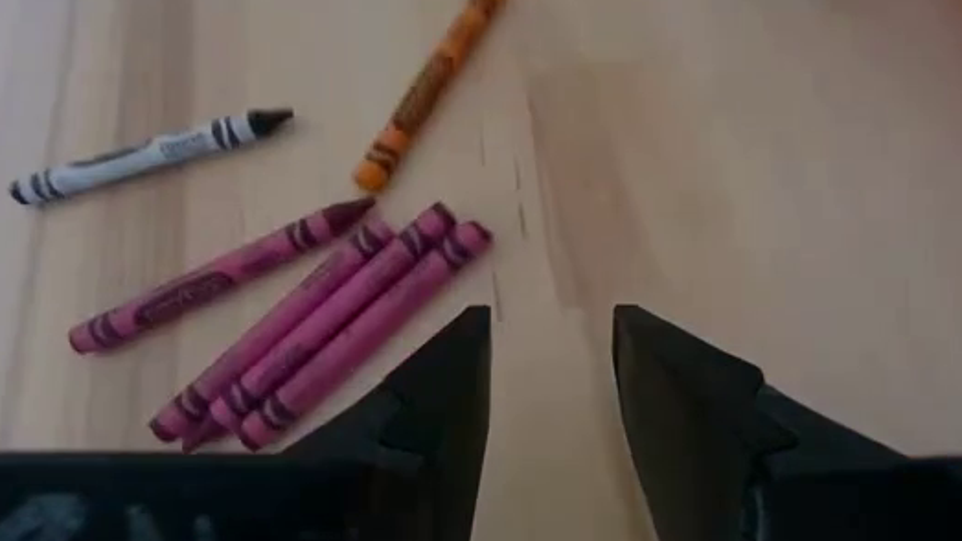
For the orange crayon at 429,80 to have a smaller x coordinate than the grey-white crayon at 149,159, which way must the x-axis increase across the image: right or left? -> left
If you listed the objects in the order a Hebrew reader scans a line, which comes first, the orange crayon at 429,80 or the grey-white crayon at 149,159? -> the orange crayon
